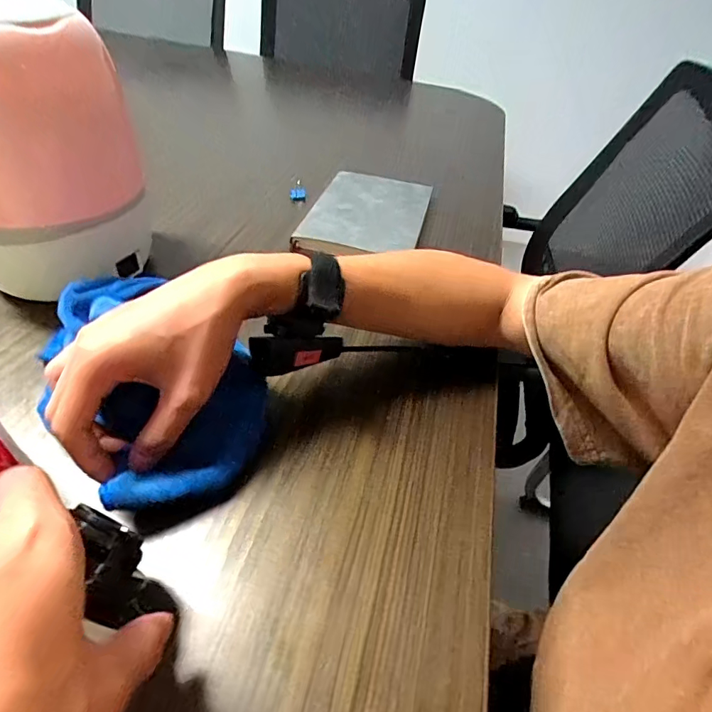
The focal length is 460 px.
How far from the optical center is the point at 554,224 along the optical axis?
0.964 meters

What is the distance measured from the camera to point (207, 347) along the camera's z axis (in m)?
0.276

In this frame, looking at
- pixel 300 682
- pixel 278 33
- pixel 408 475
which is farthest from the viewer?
pixel 278 33

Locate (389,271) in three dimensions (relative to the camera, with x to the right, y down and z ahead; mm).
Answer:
(25, -63, 342)

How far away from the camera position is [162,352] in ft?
0.885

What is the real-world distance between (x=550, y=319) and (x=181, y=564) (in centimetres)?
29.2

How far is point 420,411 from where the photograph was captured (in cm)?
36.4

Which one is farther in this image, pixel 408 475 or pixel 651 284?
pixel 408 475

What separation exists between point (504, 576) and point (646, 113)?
107.0 cm

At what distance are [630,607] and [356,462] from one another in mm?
190

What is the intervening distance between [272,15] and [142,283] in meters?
1.410

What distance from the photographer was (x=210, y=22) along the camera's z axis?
1319 mm

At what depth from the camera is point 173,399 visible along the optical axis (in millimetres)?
277

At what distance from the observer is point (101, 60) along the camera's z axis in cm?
36.9

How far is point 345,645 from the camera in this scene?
0.252m

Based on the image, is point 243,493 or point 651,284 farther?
point 243,493

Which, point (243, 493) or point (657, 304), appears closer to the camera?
point (657, 304)

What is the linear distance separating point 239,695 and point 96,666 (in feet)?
0.363

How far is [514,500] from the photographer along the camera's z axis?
1.220 meters

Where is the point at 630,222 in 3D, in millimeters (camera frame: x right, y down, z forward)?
(575, -281, 955)

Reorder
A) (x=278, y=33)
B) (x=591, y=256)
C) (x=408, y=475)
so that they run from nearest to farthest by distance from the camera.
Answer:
(x=408, y=475), (x=591, y=256), (x=278, y=33)

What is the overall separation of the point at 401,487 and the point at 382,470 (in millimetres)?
18

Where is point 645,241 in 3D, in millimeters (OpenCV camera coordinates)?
(636, -251, 1001)
